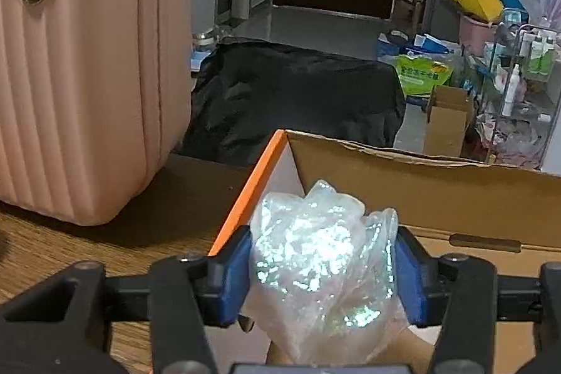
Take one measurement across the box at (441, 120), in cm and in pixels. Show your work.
Actual size ≈ 17.7 cm
Opposite edges: (427, 119), (469, 123)
Size in pixels = √((469 - 427)² + (123 - 119)²) = 42 px
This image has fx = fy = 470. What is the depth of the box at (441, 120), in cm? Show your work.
Distance = focal length × actual size / size in pixels = 470 × 17.7 / 42 = 198.1 cm
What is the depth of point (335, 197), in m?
0.16
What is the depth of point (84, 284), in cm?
8.4
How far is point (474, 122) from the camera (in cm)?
208.0
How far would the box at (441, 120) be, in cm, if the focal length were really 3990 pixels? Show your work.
Distance = focal length × actual size / size in pixels = 3990 × 17.7 / 42 = 1681.5 cm
